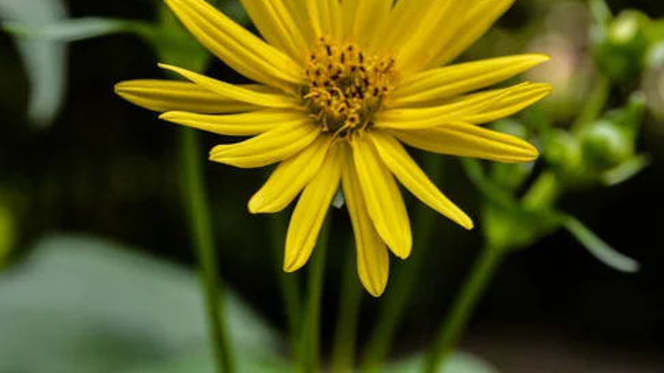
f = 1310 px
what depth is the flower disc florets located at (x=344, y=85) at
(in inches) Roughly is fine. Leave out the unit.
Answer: 10
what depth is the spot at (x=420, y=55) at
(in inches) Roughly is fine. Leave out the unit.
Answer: 9
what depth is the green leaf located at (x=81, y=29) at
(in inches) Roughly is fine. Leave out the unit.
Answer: 9
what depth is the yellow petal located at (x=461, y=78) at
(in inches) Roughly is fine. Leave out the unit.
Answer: 9
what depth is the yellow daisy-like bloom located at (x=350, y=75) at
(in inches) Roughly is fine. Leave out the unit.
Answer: 10
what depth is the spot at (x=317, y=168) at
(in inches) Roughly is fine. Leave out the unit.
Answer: 9
